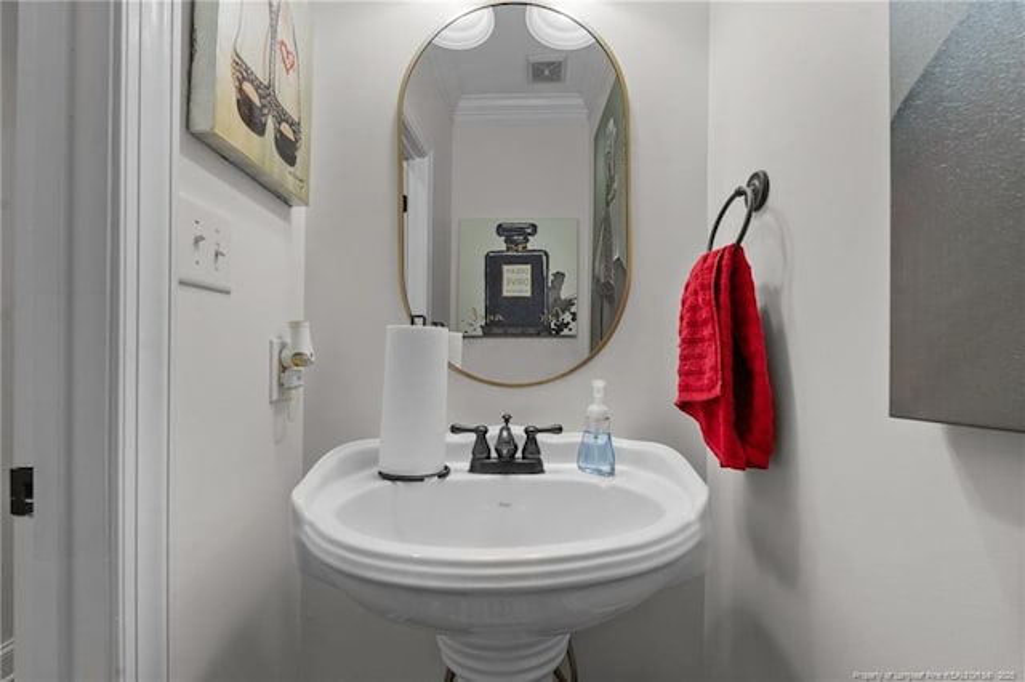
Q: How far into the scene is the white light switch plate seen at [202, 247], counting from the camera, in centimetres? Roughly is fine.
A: 84 centimetres
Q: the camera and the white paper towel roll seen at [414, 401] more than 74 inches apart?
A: no
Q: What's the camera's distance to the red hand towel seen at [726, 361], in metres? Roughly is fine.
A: 0.94 metres
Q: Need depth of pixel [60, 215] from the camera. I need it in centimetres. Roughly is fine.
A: 71 centimetres
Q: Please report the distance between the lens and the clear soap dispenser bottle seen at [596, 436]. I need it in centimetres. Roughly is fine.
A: 108 centimetres
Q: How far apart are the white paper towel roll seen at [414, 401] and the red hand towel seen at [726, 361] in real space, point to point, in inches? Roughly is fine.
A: 20 inches
